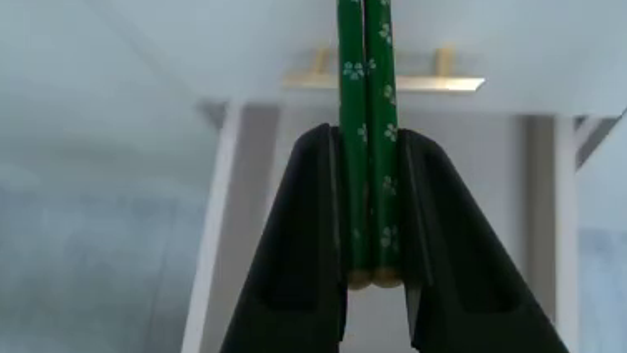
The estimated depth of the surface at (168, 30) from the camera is 41 cm.
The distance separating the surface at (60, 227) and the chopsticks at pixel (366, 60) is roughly 115 cm.
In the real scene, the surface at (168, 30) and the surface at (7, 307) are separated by 96 cm, point to point.
